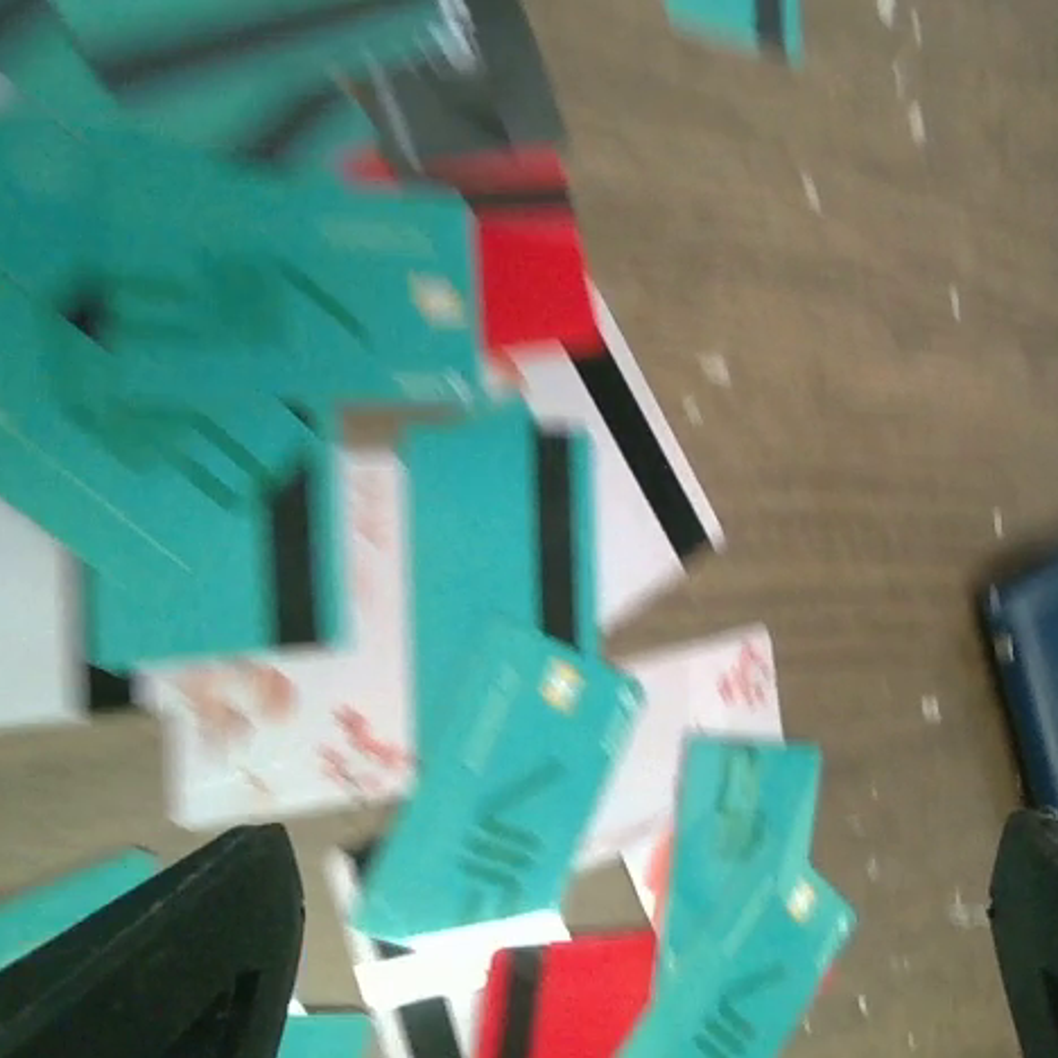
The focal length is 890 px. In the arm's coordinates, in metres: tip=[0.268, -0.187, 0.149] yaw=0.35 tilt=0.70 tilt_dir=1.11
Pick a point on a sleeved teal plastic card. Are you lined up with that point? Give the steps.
Sleeved teal plastic card: pixel (480, 848)
Where the gripper would land, going straight down: (347, 711)
Error right in the image ≈ 0.035 m
Error up in the image ≈ -0.039 m
Image right, in the arm's axes = (cos(yaw), sin(yaw)) = (cos(0.35), sin(0.35)) = (0.939, 0.343)
Image up, in the arm's axes = (-sin(yaw), cos(yaw)) = (-0.343, 0.939)
Move = error right * image right + error up * image up = 0.035 * (0.939, 0.343) + (-0.039) * (-0.343, 0.939) = (0.046, -0.025) m
Target = tip + move = (0.268, -0.187) + (0.046, -0.025) = (0.314, -0.212) m
Length of the move = sqrt(0.046^2 + (-0.025)^2) = 0.052 m
Lined up (within 0.02 m)? 0.052 >= 0.02, so no
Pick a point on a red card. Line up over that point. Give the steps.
Red card: pixel (566, 1004)
Where the gripper would land, going straight down: (347, 711)
Error right in the image ≈ 0.060 m
Error up in the image ≈ -0.087 m
Image right, in the arm's axes = (cos(yaw), sin(yaw)) = (cos(0.35), sin(0.35)) = (0.939, 0.343)
Image up, in the arm's axes = (-sin(yaw), cos(yaw)) = (-0.343, 0.939)
Move = error right * image right + error up * image up = 0.060 * (0.939, 0.343) + (-0.087) * (-0.343, 0.939) = (0.086, -0.061) m
Target = tip + move = (0.268, -0.187) + (0.086, -0.061) = (0.354, -0.248) m
Length of the move = sqrt(0.086^2 + (-0.061)^2) = 0.105 m
Lined up before moving (within 0.02 m)? 0.105 >= 0.02, so no
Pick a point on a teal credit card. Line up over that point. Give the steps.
Teal credit card: pixel (720, 1022)
Where the gripper would land, going straight down: (347, 711)
Error right in the image ≈ 0.112 m
Error up in the image ≈ -0.106 m
Image right, in the arm's axes = (cos(yaw), sin(yaw)) = (cos(0.35), sin(0.35)) = (0.939, 0.343)
Image up, in the arm's axes = (-sin(yaw), cos(yaw)) = (-0.343, 0.939)
Move = error right * image right + error up * image up = 0.112 * (0.939, 0.343) + (-0.106) * (-0.343, 0.939) = (0.142, -0.061) m
Target = tip + move = (0.268, -0.187) + (0.142, -0.061) = (0.410, -0.248) m
Length of the move = sqrt(0.142^2 + (-0.061)^2) = 0.155 m
Lined up before moving (within 0.02 m)? 0.155 >= 0.02, so no
